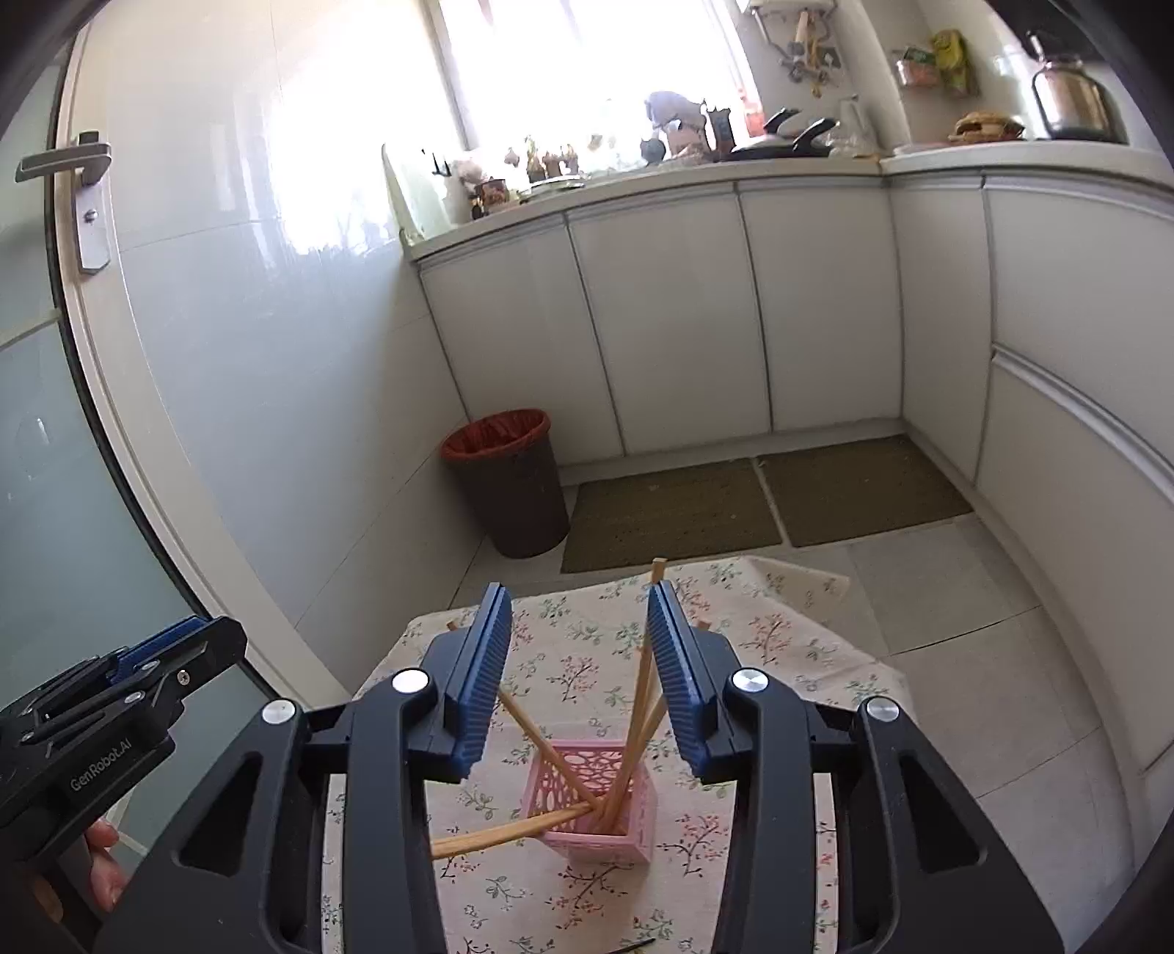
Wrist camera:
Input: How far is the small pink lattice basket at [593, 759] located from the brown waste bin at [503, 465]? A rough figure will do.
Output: 731 mm.
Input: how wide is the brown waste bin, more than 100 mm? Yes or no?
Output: Yes.
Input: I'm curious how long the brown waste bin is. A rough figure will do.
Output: 366 mm.
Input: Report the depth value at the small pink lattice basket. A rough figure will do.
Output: 281 mm.
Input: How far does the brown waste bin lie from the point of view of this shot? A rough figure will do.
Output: 951 mm.
